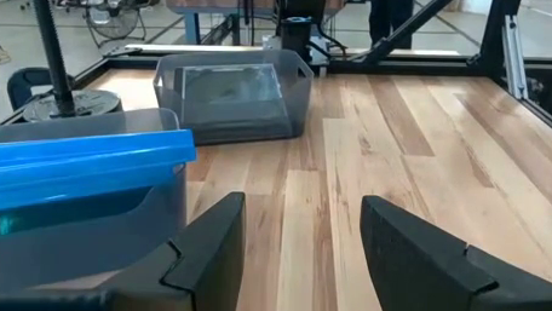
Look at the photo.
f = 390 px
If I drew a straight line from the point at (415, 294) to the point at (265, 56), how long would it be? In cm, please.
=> ~49.5 cm
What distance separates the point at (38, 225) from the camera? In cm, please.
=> ~28.4 cm
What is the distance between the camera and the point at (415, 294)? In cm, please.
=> ~7.6 cm
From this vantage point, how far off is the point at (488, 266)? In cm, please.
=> ~6.7 cm
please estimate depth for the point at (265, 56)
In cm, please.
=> ~54.1 cm
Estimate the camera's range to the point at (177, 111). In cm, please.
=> ~47.9 cm
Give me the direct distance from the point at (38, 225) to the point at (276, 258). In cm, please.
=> ~18.2 cm
